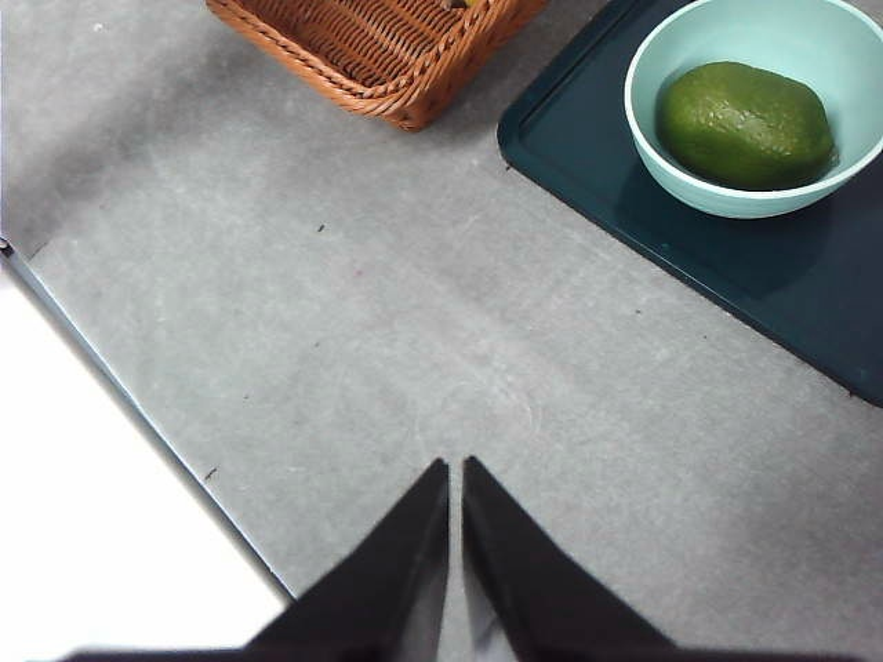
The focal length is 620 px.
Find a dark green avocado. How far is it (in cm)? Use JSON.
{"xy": [744, 126], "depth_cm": 29.0}
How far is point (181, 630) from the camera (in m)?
0.32
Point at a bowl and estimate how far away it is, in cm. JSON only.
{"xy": [649, 95], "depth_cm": 31.4}
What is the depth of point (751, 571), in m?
0.27
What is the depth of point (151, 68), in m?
0.47
